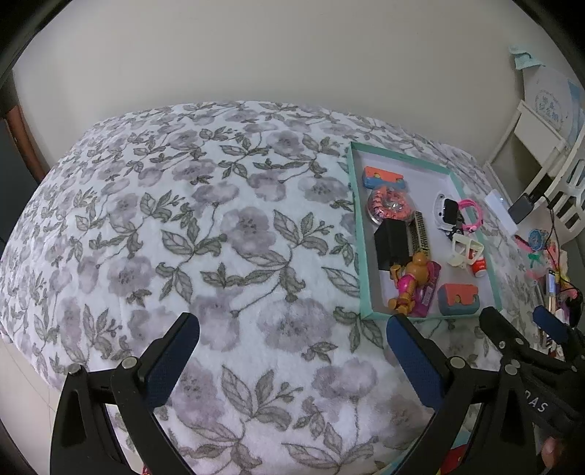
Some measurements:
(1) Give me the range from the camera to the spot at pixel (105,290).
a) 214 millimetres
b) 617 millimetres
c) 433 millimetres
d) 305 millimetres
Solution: a
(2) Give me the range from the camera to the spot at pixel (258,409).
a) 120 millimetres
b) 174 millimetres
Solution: b
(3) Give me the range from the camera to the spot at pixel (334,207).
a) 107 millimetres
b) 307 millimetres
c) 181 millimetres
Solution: b
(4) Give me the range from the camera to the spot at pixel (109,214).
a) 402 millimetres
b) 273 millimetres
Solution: b
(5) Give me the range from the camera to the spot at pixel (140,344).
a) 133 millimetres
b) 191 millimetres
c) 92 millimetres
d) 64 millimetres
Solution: b
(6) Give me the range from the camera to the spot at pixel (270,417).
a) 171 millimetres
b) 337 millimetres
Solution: a
